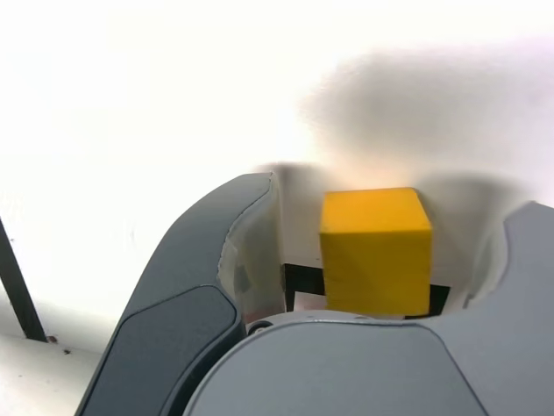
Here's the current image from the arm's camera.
**i need the depth for the spot at (424, 253)
(Unit: cm) Leave out the unit.**
12.6

**What is the depth value of the spot at (316, 128)? (Unit: cm) Leave out the unit.**
15.2

**How far away does the spot at (117, 154) sit from the point where this was shot? (Unit: cm) Leave out the unit.**
17.7

**How long would a straight line from the spot at (117, 154) to the spot at (424, 253) be? (Unit: cm) Leave out the unit.**
15.3

**How far are the spot at (103, 295) and the spot at (316, 128) from each other? (Unit: cm) Leave out the unit.**
18.0

**Please verify whether the lens is less than 20 cm from the spot at (278, 74). Reply YES or NO.**
YES

**how far is it the spot at (208, 65) to the spot at (149, 342)
(Unit: cm) Leave out the unit.**
12.1

